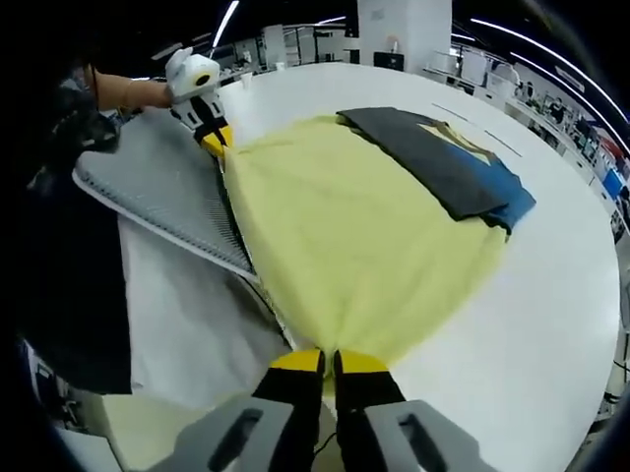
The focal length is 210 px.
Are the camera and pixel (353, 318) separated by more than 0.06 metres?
yes
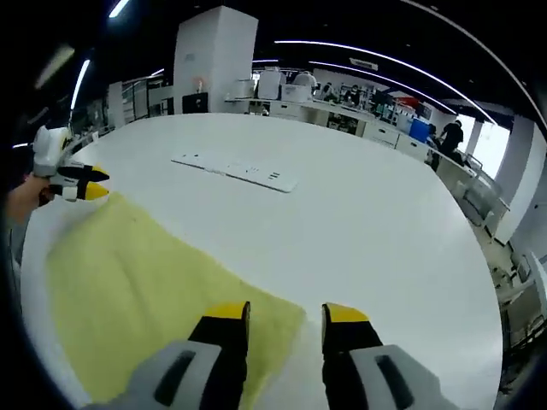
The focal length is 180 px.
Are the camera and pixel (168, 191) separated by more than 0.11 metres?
yes
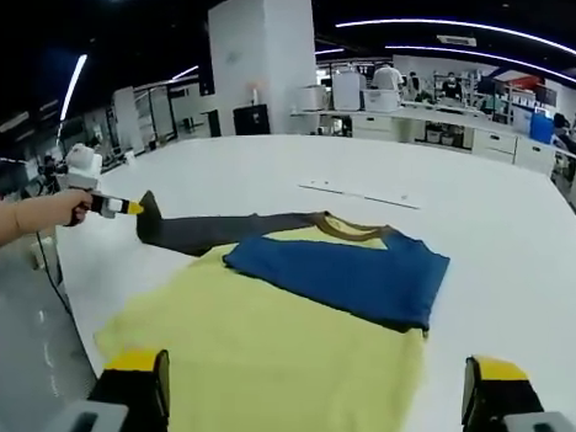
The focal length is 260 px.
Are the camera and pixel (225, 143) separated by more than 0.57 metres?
yes
